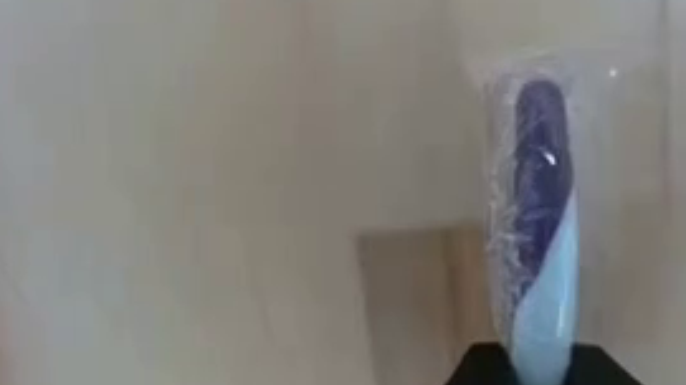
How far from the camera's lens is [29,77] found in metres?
0.11

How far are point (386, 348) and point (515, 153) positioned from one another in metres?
0.03

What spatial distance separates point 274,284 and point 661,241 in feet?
0.18

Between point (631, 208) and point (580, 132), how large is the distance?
1.3 cm

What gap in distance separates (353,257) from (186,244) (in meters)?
0.02

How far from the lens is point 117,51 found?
0.367 feet

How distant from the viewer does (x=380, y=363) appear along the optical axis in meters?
0.12

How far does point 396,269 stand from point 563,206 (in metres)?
0.03

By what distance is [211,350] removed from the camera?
12.1cm

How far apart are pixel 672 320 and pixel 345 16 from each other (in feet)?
0.20

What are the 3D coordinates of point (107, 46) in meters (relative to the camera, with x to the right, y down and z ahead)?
(-0.030, -0.018, 0.112)

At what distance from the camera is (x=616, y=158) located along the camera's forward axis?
0.11m

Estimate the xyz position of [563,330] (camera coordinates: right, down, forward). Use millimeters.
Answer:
(29, 18, 103)

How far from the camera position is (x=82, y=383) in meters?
0.12

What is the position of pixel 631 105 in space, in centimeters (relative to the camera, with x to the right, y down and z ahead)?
(3.8, -1.1, 10.4)

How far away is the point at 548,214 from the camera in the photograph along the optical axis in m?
0.10

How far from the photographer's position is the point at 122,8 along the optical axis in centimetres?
11.0

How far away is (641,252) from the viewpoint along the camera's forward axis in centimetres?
10.8
